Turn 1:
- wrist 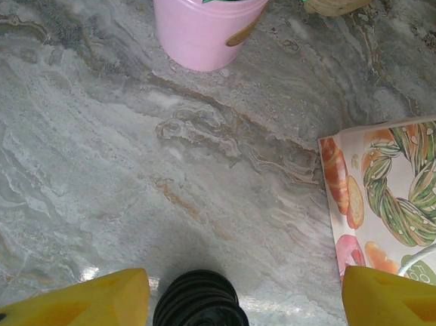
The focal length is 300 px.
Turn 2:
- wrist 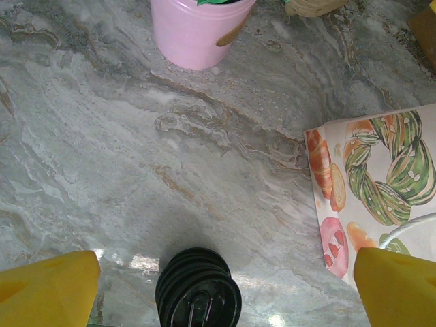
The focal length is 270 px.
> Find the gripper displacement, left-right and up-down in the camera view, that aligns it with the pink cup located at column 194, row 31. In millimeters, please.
Left 29 mm, up 77 mm
